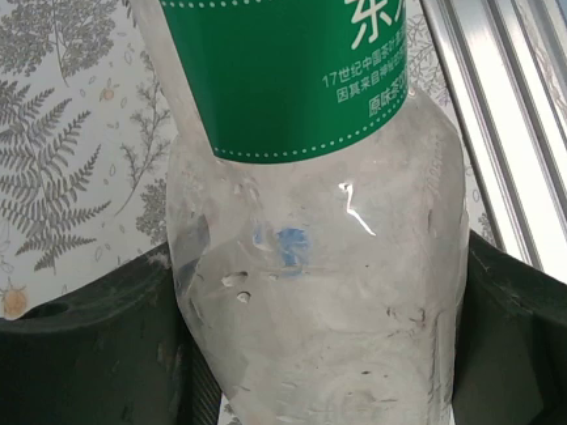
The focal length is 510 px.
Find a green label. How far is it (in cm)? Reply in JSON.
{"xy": [295, 59], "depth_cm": 6.4}
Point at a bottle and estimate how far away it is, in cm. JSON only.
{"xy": [317, 219], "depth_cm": 7.8}
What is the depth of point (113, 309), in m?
0.071
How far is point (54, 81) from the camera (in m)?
0.393
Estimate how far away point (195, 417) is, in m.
0.100
